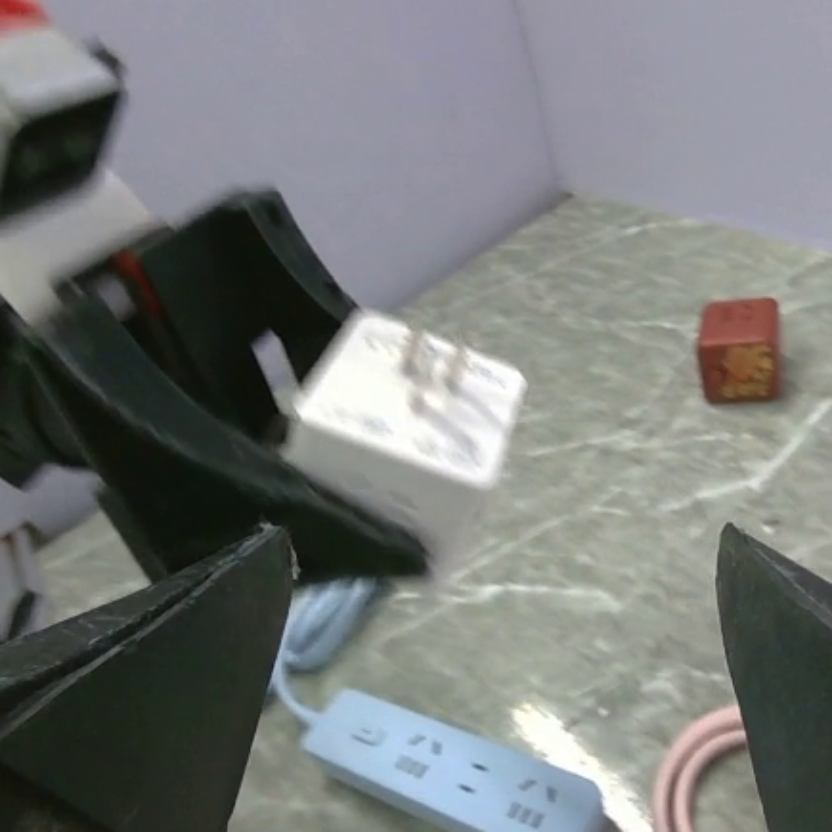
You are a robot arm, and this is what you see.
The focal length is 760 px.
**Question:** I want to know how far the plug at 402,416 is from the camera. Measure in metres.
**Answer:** 0.220 m

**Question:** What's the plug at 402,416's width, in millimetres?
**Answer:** 63 mm

